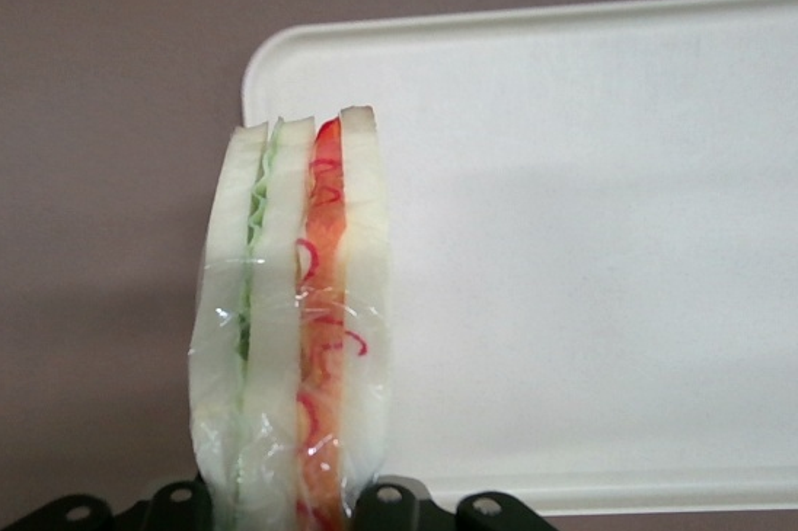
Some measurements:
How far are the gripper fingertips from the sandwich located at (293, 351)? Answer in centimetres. ~4.6 centimeters
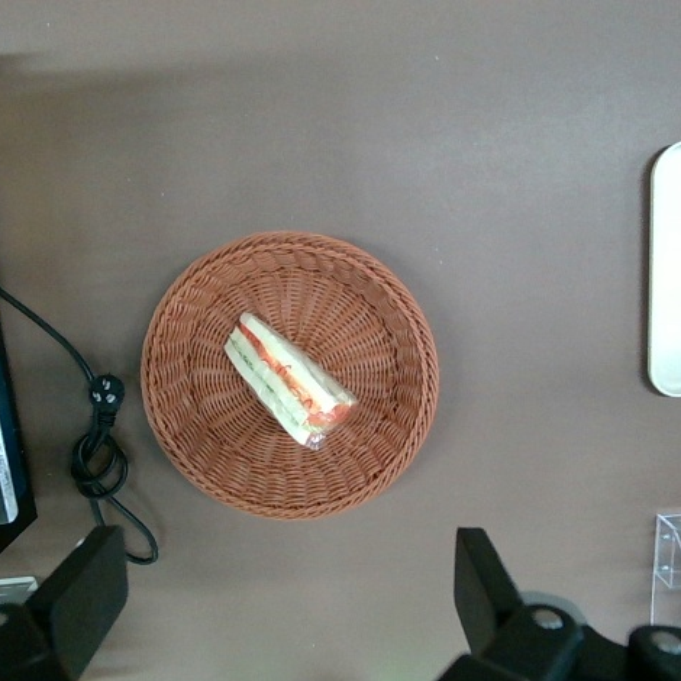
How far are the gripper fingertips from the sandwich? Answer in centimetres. ~34.3 centimeters
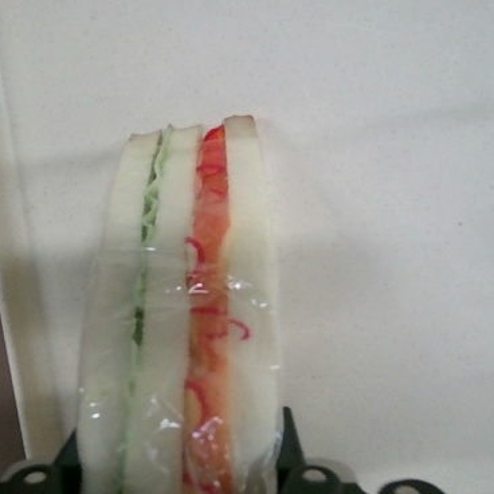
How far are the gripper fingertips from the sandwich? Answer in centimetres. ~4.5 centimeters
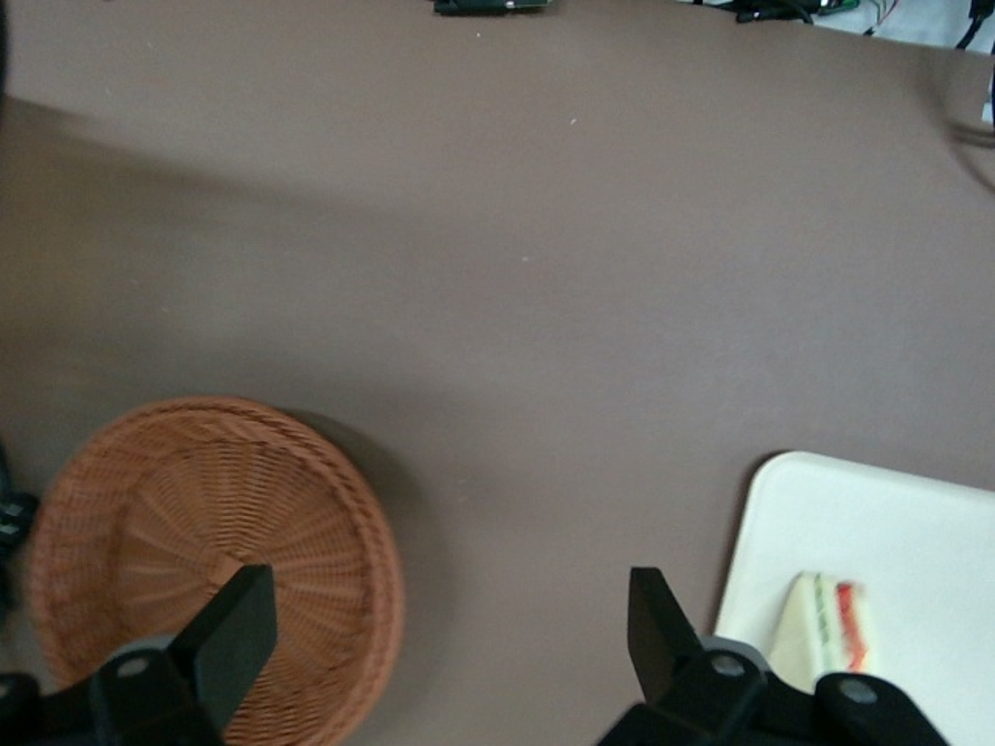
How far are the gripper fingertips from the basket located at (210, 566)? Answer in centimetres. ~40.4 centimeters
